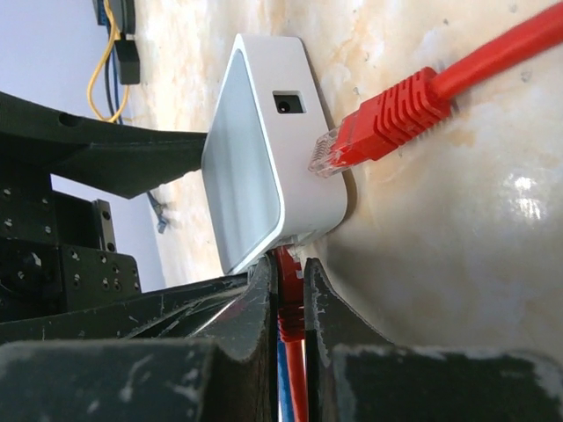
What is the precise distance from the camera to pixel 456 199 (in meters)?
0.087

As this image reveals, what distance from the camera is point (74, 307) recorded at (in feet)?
0.582

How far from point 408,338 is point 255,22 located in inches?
5.64

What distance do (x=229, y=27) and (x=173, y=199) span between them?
0.309m

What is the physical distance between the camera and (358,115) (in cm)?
10.0

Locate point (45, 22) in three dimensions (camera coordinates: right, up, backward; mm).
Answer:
(-452, 362, -756)

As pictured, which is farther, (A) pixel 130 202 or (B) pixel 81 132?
(A) pixel 130 202

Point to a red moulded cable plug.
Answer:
(290, 312)

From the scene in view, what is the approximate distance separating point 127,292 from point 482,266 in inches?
7.21

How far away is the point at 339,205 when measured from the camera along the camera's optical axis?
0.391 feet

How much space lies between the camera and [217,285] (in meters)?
0.175

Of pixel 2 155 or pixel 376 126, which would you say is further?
pixel 2 155

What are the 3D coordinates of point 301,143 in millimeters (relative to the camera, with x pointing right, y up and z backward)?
(6, 21, -120)

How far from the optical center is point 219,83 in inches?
8.98

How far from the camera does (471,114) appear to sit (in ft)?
0.258

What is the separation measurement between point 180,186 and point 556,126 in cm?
38.8

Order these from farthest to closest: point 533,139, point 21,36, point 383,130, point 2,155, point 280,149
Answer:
point 21,36 > point 2,155 > point 280,149 > point 383,130 > point 533,139

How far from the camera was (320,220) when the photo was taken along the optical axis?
0.119m
